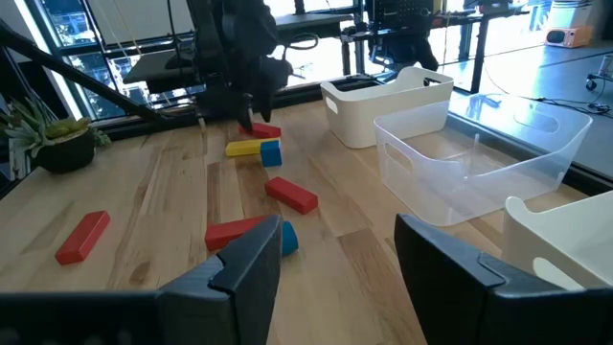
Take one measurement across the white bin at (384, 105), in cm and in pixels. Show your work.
Actual size ~ 20.0 cm
Opposite edges: (328, 118), (450, 94)
Size in the image = sqrt((450 - 328)**2 + (118 - 94)**2) = 124 px
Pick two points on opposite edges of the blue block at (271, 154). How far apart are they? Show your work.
Actual size ~ 3.9 cm
Opposite edges: (270, 141), (272, 165)
Size in the image = sqrt((272 - 270)**2 + (165 - 141)**2) = 24 px
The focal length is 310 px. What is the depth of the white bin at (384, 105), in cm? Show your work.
Distance = focal length * actual size / size in the image = 310 * 20.0 / 124 = 50.0 cm
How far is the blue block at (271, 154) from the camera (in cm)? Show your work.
Distance = focal length * actual size / size in the image = 310 * 3.9 / 24 = 50.4 cm
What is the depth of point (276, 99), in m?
0.739
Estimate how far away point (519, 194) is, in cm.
33.1
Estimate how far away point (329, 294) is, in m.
0.264
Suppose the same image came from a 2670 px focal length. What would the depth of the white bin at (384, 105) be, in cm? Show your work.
Distance = focal length * actual size / size in the image = 2670 * 20.0 / 124 = 430.6 cm
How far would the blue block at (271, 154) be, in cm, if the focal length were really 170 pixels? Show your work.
Distance = focal length * actual size / size in the image = 170 * 3.9 / 24 = 27.6 cm
